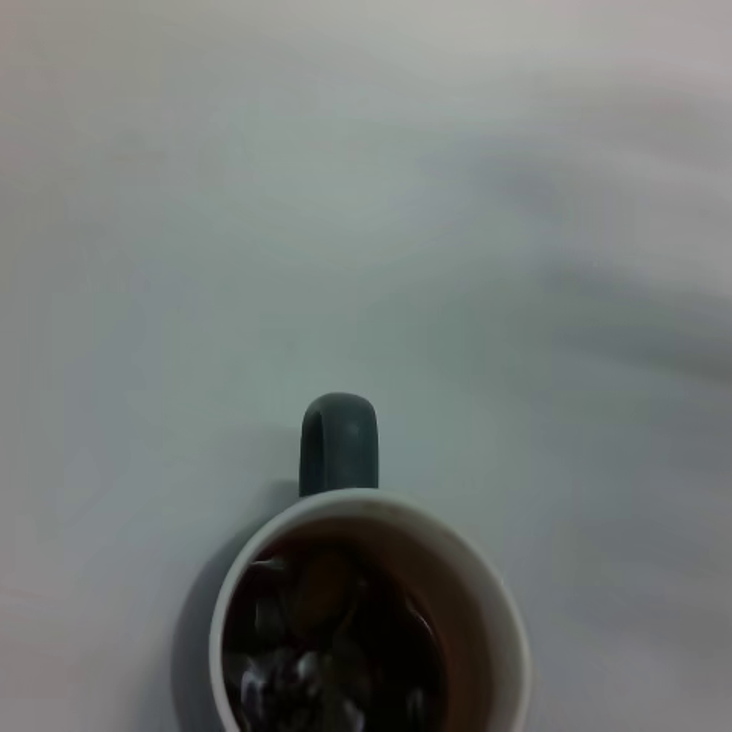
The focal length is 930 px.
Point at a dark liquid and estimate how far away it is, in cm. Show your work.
Position in the image: (328, 647)
Edge pixels: (223, 636), (433, 636)
Span in pixels = 433 − 223 = 210 px
Physical span ≈ 6.8 cm
Depth = focal length × physical span ÷ span in pixels = 930 × 6.8 ÷ 210 = 30.1 cm
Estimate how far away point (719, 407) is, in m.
0.351
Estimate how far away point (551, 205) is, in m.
0.374
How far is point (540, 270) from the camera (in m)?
0.363
